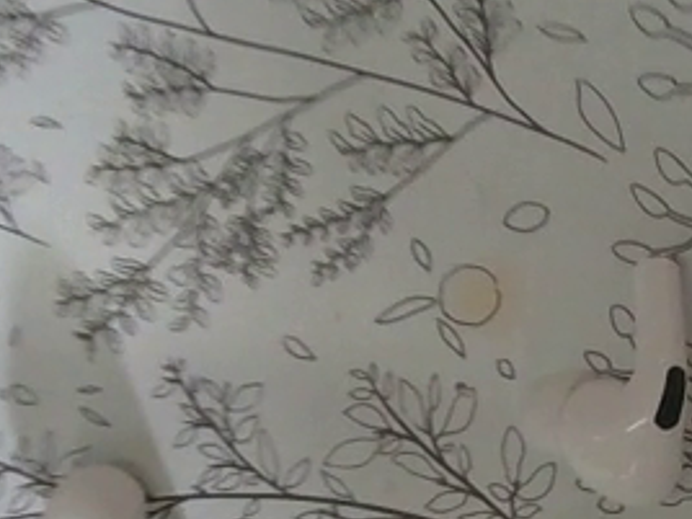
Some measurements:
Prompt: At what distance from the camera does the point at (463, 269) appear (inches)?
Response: 5.7 in

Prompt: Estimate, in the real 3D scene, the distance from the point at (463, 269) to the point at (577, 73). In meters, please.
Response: 0.032 m

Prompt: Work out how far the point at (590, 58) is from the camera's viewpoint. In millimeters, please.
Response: 142 mm

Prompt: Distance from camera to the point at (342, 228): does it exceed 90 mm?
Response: Yes

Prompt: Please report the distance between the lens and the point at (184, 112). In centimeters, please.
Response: 16.5 cm

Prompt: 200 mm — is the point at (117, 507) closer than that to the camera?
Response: Yes

